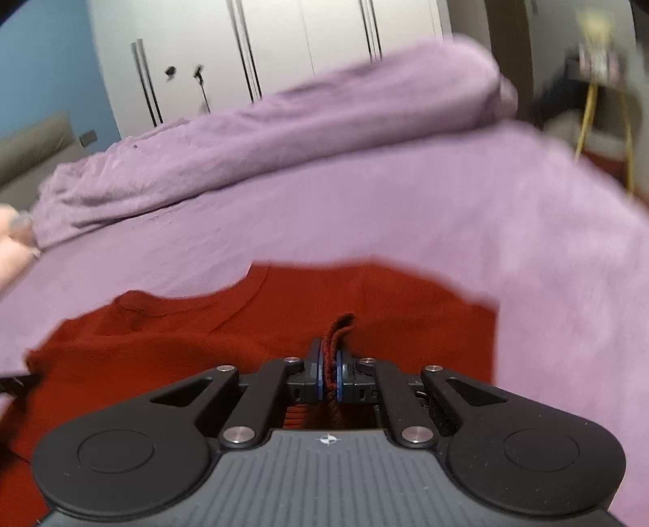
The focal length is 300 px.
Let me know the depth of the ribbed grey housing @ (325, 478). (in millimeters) approx. 45 mm
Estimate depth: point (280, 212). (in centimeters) approx. 37.7 cm
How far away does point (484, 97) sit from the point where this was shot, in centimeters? approx. 48.5 cm
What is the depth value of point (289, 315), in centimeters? approx. 20.9 cm
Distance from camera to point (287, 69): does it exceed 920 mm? yes
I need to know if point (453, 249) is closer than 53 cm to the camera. yes
